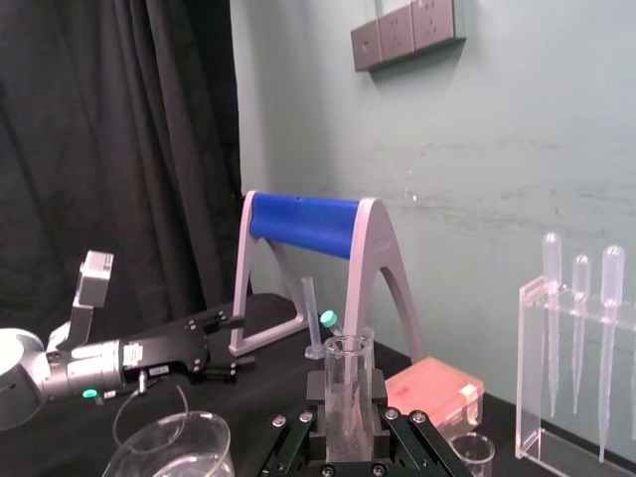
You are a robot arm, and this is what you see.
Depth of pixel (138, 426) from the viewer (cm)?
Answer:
52.8
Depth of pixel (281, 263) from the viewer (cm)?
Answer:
70.6
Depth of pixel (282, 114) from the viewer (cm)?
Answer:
122.7
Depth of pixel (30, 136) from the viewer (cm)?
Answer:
105.5
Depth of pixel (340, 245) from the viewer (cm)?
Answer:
47.7
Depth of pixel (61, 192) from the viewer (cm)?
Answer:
110.9
